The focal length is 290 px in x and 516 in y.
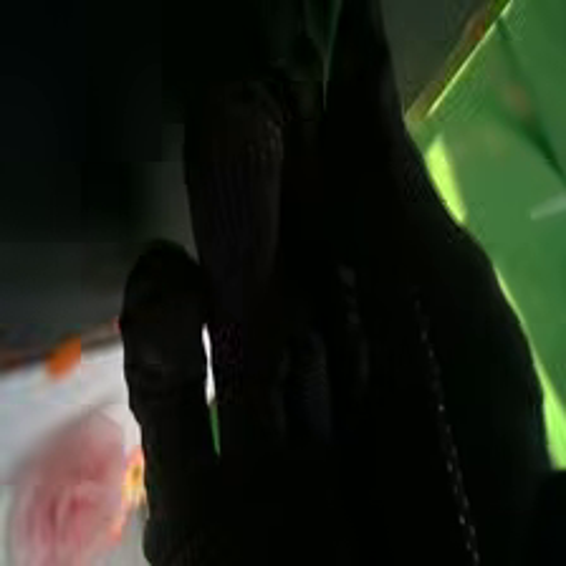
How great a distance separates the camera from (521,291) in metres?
1.17

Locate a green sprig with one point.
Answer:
(332, 31)

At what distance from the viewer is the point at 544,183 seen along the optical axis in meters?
1.18

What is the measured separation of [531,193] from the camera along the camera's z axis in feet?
3.88

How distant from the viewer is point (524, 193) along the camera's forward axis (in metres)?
1.19
